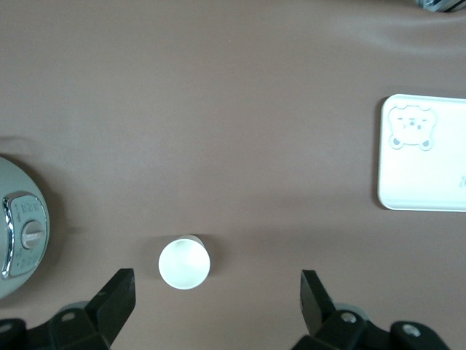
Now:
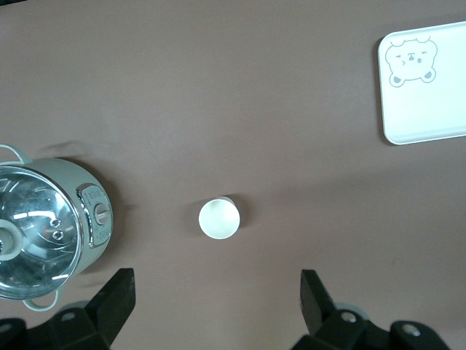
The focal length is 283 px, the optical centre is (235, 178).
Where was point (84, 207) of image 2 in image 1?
[10, 222]
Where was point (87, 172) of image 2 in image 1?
[27, 177]
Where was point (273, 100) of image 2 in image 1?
[268, 137]
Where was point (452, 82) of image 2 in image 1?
[447, 155]
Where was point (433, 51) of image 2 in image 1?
[433, 121]
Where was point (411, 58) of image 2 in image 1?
[411, 123]
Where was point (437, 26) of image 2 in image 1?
[438, 98]
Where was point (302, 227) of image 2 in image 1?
[277, 286]
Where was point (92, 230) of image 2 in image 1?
[12, 254]
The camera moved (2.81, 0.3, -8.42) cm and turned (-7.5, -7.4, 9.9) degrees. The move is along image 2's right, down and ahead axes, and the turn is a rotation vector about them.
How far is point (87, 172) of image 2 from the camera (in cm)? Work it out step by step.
Same point in image 1: (27, 177)
Lens distortion: small
Corrected for the turn = (27, 177) rotated by (7.5, 7.4, -9.9) degrees = (78, 172)
Disparity in x = 78 - 87 = -9 px, too small to triangulate
Depth ≈ 57.4 cm
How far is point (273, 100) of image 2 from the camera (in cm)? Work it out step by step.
Same point in image 1: (268, 137)
Lens distortion: small
Corrected for the turn = (268, 137) rotated by (7.5, 7.4, -9.9) degrees = (296, 88)
Disparity in x = 296 - 273 = 23 px
Pixels from centre = 296 - 235 = 61 px
Depth = (focal length * move right - pixels from centre * move ahead) / disparity = (283 * 2.81 - 61 * (-8.42)) / 23 = (795.23 - (-513.62)) / 23 = 1308.85 / 23 = 56.9 cm
